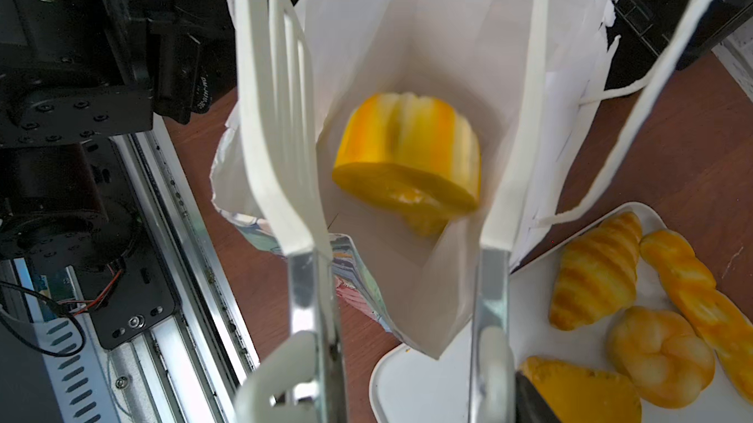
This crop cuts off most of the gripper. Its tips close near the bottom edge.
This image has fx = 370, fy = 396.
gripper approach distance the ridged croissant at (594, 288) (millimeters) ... 232
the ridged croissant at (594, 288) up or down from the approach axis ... down
